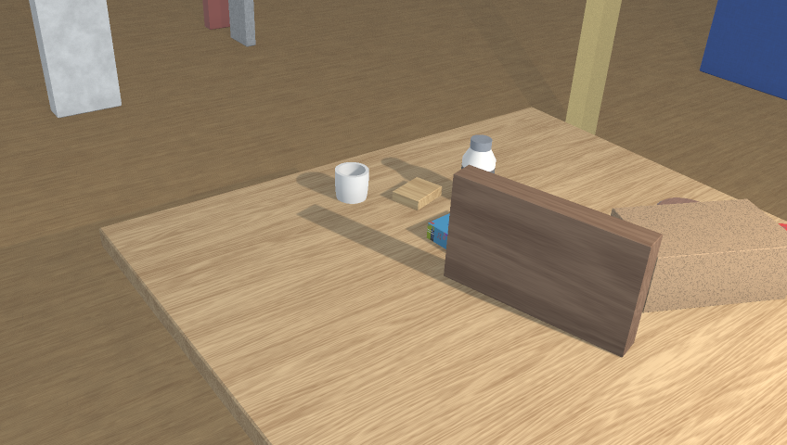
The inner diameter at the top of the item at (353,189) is 39 mm.
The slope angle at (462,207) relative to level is 90 deg.
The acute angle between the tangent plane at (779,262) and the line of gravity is 0 deg.
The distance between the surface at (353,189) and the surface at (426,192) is 107 mm.
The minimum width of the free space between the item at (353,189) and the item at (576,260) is 198 mm.
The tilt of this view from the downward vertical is 59 deg.
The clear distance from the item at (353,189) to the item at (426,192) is 36 mm.
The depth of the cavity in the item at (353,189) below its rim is 40 mm.
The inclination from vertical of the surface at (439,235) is 1 deg.
